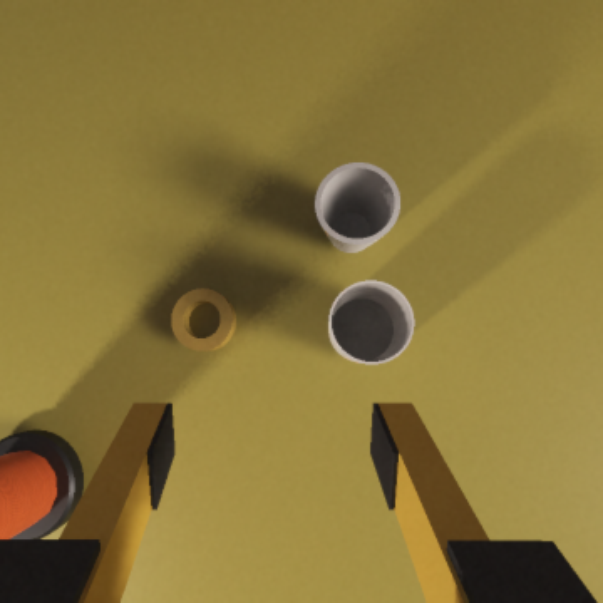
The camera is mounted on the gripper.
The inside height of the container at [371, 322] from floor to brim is 83mm.
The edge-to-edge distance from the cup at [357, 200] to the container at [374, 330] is 27mm.
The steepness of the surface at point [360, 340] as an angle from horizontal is 0 degrees.
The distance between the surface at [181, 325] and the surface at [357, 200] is 179mm.
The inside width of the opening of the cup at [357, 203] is 52mm.
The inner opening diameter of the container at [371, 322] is 54mm.
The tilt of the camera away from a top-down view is 7 degrees.
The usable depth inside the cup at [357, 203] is 77mm.
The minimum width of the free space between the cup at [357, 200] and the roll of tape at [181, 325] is 99mm.
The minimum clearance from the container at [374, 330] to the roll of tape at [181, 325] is 79mm.
